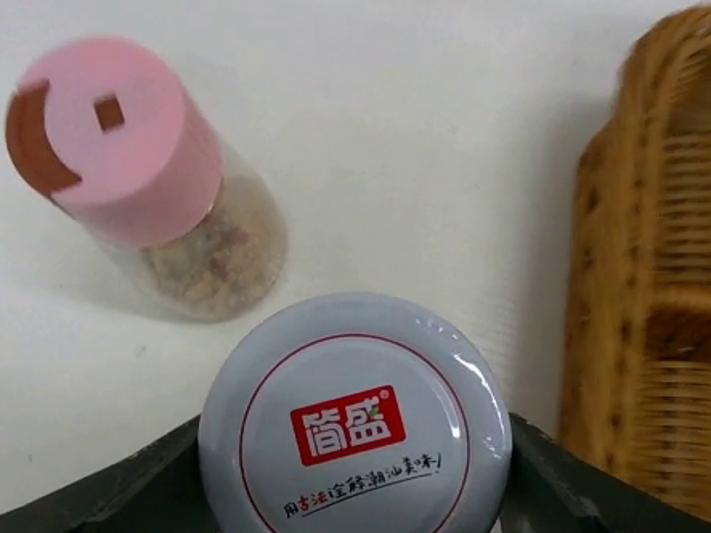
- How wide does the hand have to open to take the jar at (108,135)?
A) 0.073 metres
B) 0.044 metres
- B
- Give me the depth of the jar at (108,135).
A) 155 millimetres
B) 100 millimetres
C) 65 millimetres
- A
